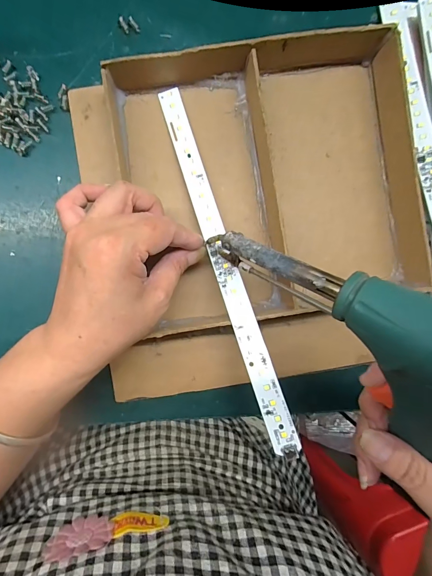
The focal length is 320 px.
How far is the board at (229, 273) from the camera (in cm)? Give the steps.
Edges: (164, 91), (289, 454)
Real span ≈ 28.2 cm
Span in the image = √((289 − 164)² + (454 − 91)²) = 384 px
Depth = focal length × real span / span in the image = 320 × 28.2 / 384 = 23.5 cm
